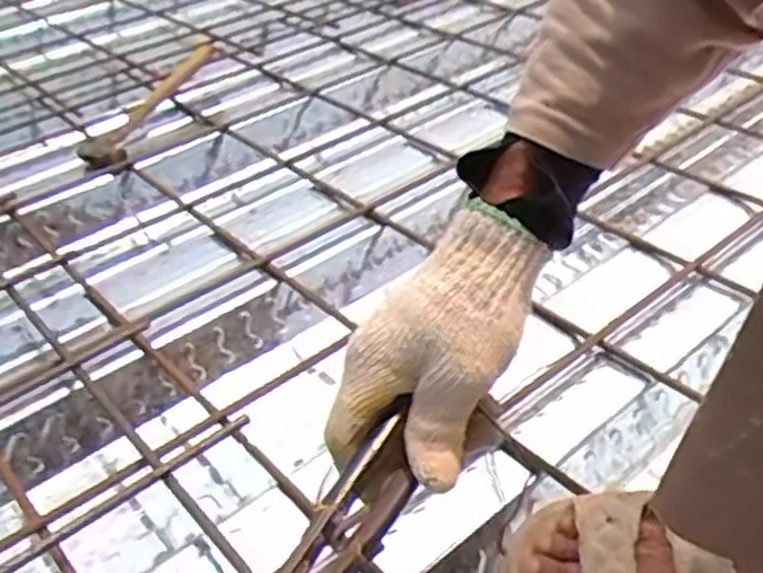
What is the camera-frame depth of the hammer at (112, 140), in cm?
112.3
